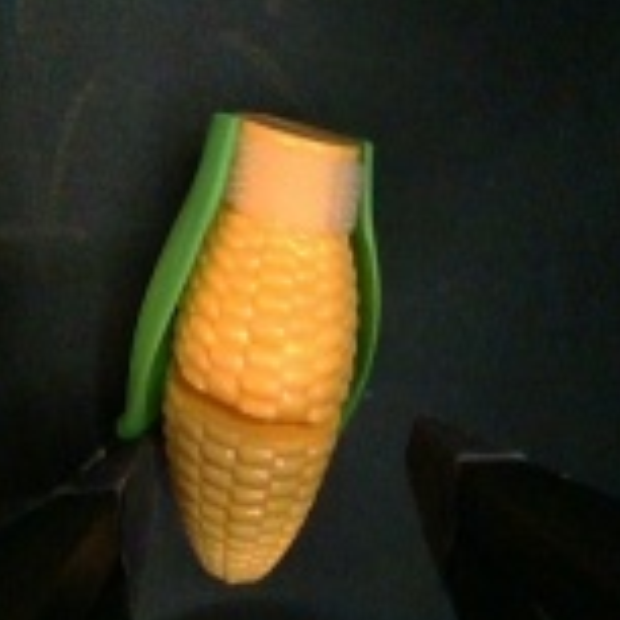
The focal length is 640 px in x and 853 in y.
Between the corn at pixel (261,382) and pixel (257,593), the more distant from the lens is pixel (257,593).
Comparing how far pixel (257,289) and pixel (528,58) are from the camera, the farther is pixel (528,58).
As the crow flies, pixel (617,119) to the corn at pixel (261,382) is 13 cm.
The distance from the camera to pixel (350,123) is 16 cm.
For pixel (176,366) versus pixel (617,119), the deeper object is pixel (617,119).
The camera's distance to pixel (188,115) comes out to 14 cm.
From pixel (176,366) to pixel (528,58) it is 11 cm.
